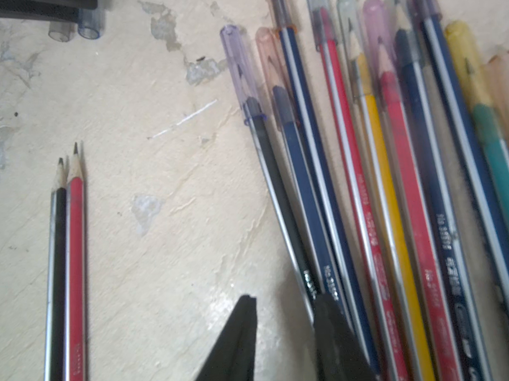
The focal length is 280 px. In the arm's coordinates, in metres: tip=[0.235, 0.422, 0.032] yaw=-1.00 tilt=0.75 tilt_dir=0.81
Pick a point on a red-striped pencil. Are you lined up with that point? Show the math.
Red-striped pencil: pixel (76, 253)
Going straight down, the gripper lands at: (296, 304)
Gap right in the picture ≈ -0.107 m
Gap up in the picture ≈ 0.015 m
Picture right, in the arm's axes = (cos(yaw), sin(yaw)) = (cos(-1.00), sin(-1.00)) = (0.540, -0.841)
Picture up, in the arm's axes = (-sin(yaw), cos(yaw)) = (0.841, 0.540)
Move = gap right · picture right + gap up · picture up = -0.107 · (0.540, -0.841) + 0.015 · (0.841, 0.540) = (-0.045, 0.098) m
New position = tip + move = (0.235, 0.422) + (-0.045, 0.098) = (0.190, 0.520) m
Length of the move = √((-0.045)² + 0.098²) = 0.108 m
Lined up (within 0.02 m)? 0.108 ≥ 0.02, so no
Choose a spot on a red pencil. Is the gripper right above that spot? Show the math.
Red pencil: pixel (442, 337)
Going straight down, the gripper lands at: (296, 304)
Gap right in the picture ≈ 0.051 m
Gap up in the picture ≈ -0.006 m
Picture right, in the arm's axes = (cos(yaw), sin(yaw)) = (cos(-1.00), sin(-1.00)) = (0.540, -0.841)
Picture up, in the arm's axes = (-sin(yaw), cos(yaw)) = (0.841, 0.540)
Move = gap right · picture right + gap up · picture up = 0.051 · (0.540, -0.841) + (-0.006) · (0.841, 0.540) = (0.022, -0.046) m
New position = tip + move = (0.235, 0.422) + (0.022, -0.046) = (0.257, 0.376) m
Length of the move = √(0.022² + (-0.046)²) = 0.051 m
Lined up (within 0.02 m)? 0.051 ≥ 0.02, so no
